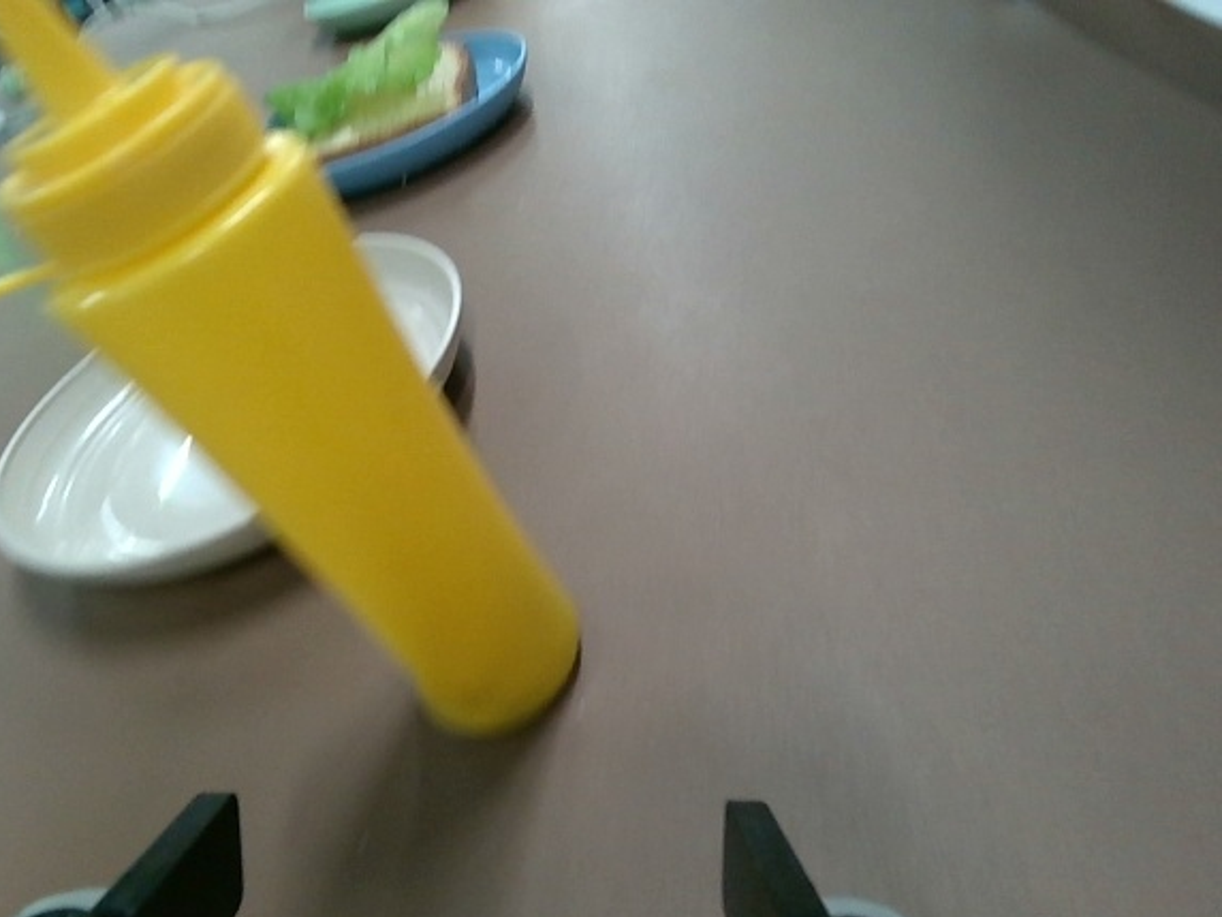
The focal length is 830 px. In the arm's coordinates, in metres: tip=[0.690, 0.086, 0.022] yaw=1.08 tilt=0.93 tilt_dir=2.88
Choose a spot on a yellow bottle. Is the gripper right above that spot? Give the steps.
Yellow bottle: pixel (315, 426)
Going straight down, the gripper lands at: (527, 863)
Gap right in the image ~ -0.007 m
Gap up in the image ~ 0.039 m
Image right, in the arm's axes = (cos(yaw), sin(yaw)) = (cos(1.08), sin(1.08)) = (0.471, 0.882)
Image up, in the arm's axes = (-sin(yaw), cos(yaw)) = (-0.882, 0.471)
Move = gap right * image right + gap up * image up = -0.007 * (0.471, 0.882) + 0.039 * (-0.882, 0.471) = (-0.038, 0.012) m
Goal = tip + move = (0.690, 0.086) + (-0.038, 0.012) = (0.652, 0.098) m
Length of the move = sqrt((-0.038)**2 + 0.012**2) = 0.040 m
Lined up (within 0.02 m)? 0.040 >= 0.02, so no
